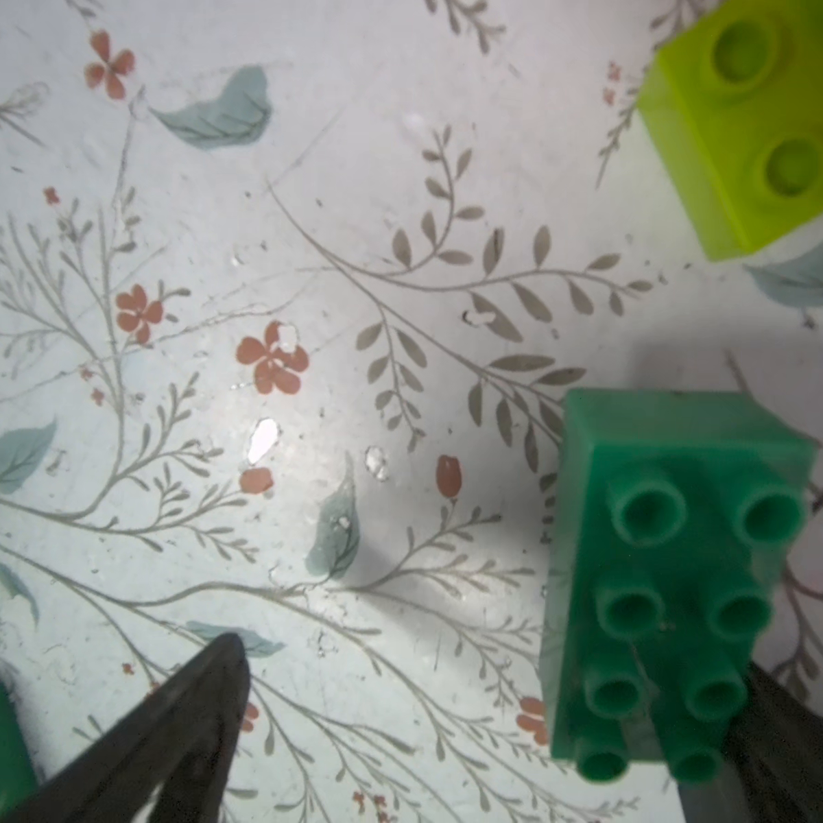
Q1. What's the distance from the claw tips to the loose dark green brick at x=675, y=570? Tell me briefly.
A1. 47 millimeters from the fingertips.

